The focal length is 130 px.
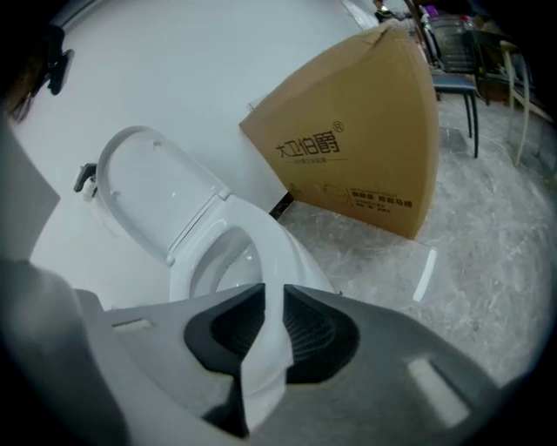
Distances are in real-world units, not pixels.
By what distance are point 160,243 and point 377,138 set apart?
778 mm

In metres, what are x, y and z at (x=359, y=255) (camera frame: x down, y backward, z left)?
(0.150, -0.497, -0.349)

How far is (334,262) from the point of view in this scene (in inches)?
21.72

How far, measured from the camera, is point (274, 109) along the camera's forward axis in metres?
0.391

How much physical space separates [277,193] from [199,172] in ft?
1.868

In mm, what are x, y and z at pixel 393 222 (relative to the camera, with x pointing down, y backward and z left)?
(9, -408, -449)

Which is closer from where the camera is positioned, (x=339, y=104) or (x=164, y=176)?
(x=339, y=104)

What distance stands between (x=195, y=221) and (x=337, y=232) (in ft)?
2.098

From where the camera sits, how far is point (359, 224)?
57.1cm

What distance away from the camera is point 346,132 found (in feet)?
0.979

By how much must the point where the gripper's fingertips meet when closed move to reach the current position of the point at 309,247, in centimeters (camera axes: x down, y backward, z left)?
(9.4, -57.7, -18.0)

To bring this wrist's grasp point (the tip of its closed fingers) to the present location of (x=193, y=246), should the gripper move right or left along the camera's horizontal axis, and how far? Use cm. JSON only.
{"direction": "left", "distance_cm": 28.4}

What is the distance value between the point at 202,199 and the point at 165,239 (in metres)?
0.217

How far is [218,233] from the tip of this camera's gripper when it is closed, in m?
0.332

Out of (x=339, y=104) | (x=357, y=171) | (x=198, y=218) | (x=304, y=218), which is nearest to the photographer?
(x=339, y=104)

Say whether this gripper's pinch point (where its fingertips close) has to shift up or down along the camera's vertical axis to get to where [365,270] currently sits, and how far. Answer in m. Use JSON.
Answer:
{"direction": "down", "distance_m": 0.146}

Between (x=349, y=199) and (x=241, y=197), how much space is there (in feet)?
1.989

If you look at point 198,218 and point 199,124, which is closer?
point 198,218

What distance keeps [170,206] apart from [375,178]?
723 mm

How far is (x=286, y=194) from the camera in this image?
97.5 centimetres

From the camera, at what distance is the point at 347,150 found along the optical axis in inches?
13.53

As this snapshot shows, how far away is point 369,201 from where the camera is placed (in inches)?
17.32

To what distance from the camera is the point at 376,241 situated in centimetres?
47.8

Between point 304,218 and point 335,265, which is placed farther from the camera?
point 304,218

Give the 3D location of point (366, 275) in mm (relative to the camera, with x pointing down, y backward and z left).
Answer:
(215, -432, -350)

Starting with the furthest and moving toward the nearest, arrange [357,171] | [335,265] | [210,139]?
[210,139] > [335,265] > [357,171]

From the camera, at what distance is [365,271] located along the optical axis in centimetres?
44.7
